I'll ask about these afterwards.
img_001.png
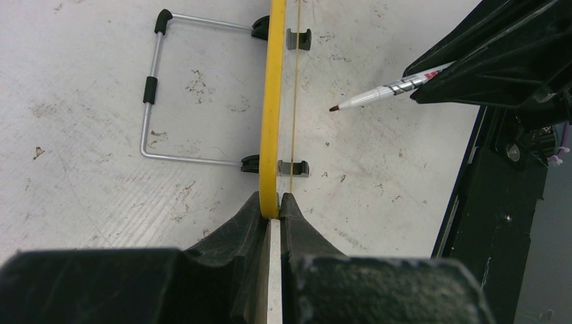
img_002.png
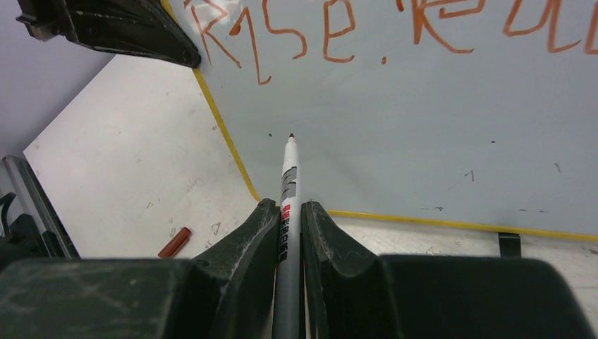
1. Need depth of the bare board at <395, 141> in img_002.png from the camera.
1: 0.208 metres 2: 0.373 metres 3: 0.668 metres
1
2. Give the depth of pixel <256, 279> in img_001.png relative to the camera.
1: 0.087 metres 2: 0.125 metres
1
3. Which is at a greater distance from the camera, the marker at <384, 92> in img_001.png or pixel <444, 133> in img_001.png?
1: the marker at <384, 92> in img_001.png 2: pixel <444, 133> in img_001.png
2
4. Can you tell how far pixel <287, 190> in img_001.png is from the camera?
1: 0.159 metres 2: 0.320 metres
2
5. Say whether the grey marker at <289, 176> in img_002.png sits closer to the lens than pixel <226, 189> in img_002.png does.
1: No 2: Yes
2
